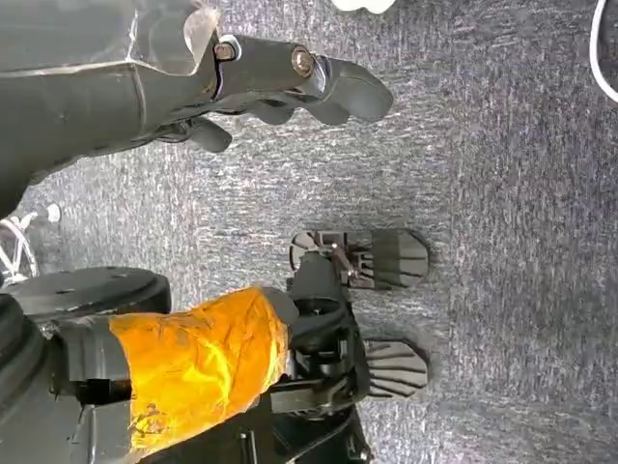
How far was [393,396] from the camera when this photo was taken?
66.8 centimetres

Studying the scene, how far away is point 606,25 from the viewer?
1.659 feet

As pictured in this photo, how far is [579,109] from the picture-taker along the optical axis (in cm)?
52.6

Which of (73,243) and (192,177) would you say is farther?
(73,243)

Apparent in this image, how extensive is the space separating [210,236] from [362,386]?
0.579 m

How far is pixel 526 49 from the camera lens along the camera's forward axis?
0.542 meters

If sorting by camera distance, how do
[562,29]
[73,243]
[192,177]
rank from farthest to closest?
[73,243] → [192,177] → [562,29]

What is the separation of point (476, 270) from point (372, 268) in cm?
15.0

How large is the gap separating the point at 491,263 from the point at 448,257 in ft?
0.186

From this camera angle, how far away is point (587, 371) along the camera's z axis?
1.833 ft

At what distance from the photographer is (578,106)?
1.727 feet

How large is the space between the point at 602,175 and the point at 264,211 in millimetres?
496

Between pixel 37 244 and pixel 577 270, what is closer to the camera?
pixel 577 270

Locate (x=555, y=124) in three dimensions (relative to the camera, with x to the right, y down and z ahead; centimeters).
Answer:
(31.1, -13.6, 53.9)

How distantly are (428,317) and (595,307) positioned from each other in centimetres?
21.1

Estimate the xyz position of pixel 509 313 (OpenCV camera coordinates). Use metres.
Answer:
(0.278, 0.114, 0.590)

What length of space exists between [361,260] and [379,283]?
0.155 ft

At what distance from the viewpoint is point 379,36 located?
24.41 inches

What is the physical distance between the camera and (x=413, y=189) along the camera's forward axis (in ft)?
2.055

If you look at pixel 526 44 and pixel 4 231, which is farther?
pixel 4 231

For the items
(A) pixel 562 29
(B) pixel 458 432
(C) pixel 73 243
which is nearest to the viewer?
(A) pixel 562 29

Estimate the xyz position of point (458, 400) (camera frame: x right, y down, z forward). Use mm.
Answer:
(226, 257, 638)

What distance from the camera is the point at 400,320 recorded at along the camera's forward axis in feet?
2.169
